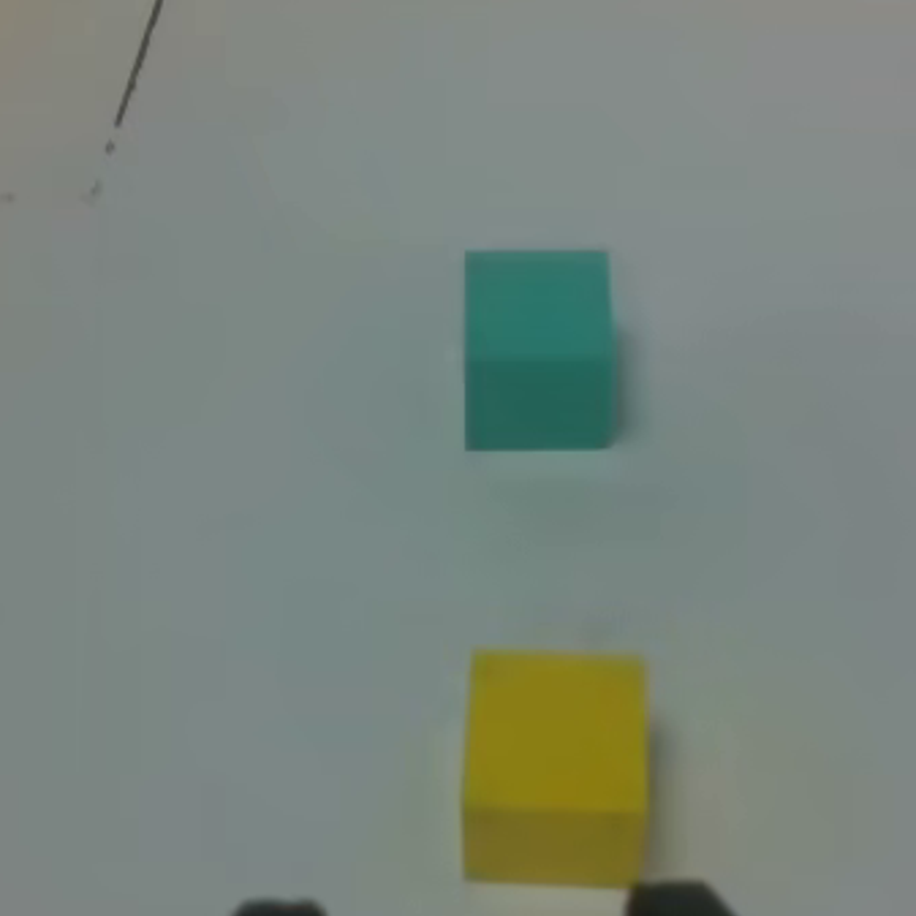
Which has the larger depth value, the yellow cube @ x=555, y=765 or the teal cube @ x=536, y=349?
the teal cube

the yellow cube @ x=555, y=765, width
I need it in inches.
1.5 inches

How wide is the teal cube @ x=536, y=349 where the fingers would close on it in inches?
1.5 inches

